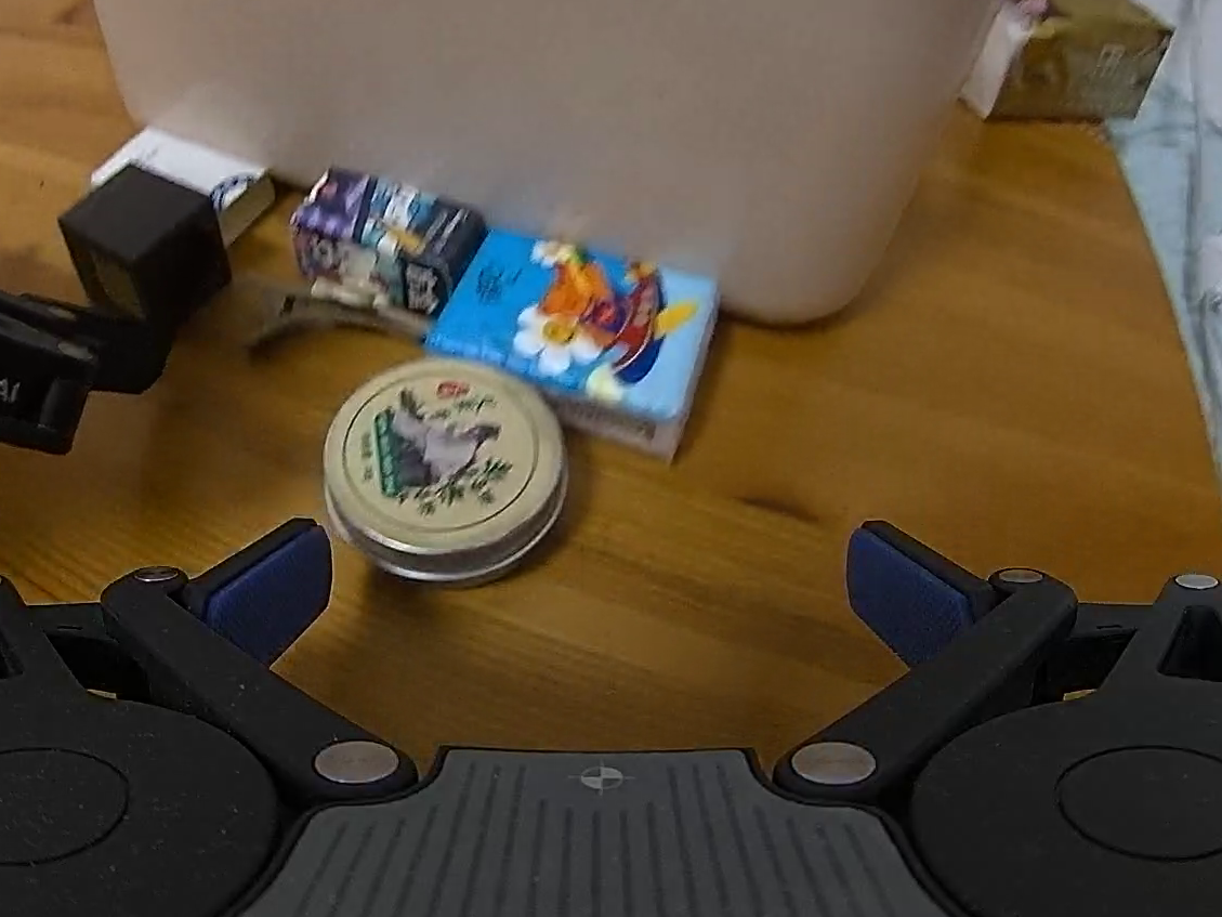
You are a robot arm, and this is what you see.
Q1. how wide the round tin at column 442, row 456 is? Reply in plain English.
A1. That'd be about 5.3 cm.

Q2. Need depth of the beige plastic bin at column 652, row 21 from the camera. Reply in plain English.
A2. Estimated at 16.2 cm.

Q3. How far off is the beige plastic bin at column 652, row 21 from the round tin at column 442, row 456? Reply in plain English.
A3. I get 10.3 cm.

